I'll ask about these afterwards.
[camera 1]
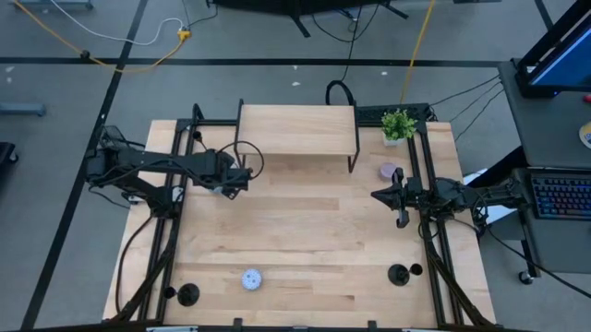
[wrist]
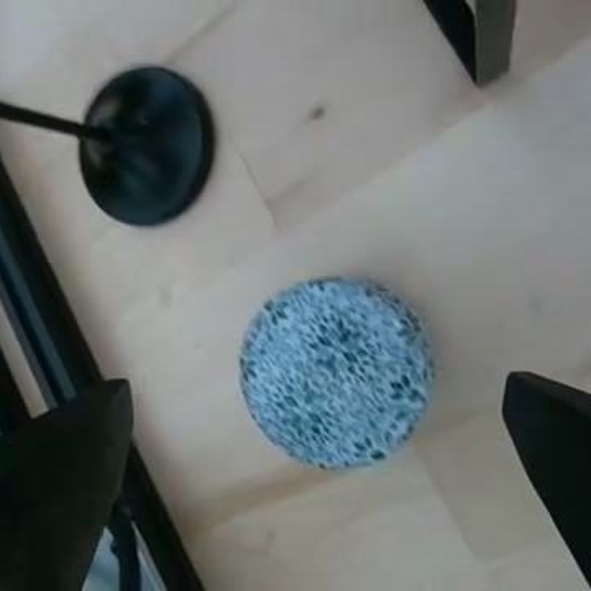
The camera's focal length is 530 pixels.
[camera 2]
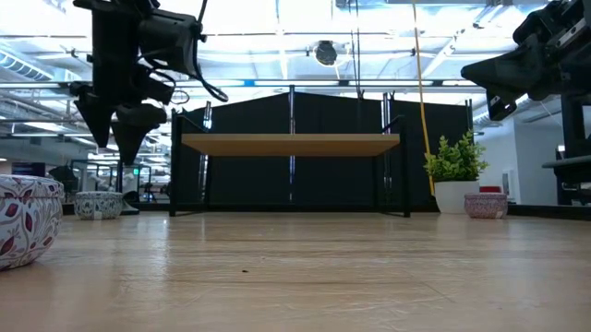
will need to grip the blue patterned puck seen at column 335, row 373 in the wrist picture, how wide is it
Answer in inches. 2.7 inches
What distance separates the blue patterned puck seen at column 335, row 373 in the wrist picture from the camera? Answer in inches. 7.1 inches
